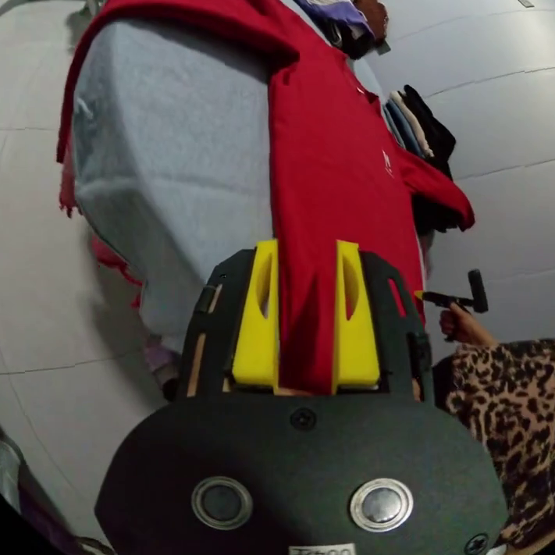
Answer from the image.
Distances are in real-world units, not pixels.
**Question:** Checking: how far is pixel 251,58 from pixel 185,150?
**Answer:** approx. 16.2 cm

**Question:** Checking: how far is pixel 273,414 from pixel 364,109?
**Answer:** approx. 60.3 cm

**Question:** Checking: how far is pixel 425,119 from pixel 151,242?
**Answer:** approx. 95.9 cm

